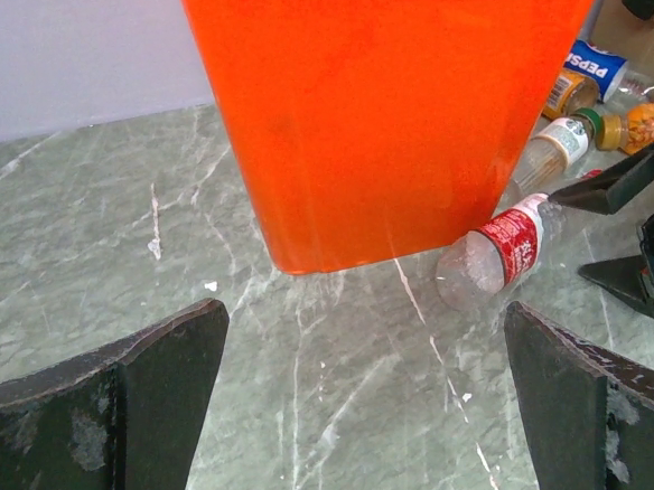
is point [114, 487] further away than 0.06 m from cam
yep
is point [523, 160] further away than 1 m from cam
nope
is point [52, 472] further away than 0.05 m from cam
yep
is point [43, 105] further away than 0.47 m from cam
yep
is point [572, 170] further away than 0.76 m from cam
nope
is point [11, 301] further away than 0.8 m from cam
nope
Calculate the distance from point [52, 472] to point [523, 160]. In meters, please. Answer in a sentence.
A string stretched from point [52, 472] to point [523, 160] would measure 0.536 m.
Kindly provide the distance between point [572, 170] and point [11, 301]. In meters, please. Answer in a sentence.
The real-world distance between point [572, 170] and point [11, 301] is approximately 0.603 m.
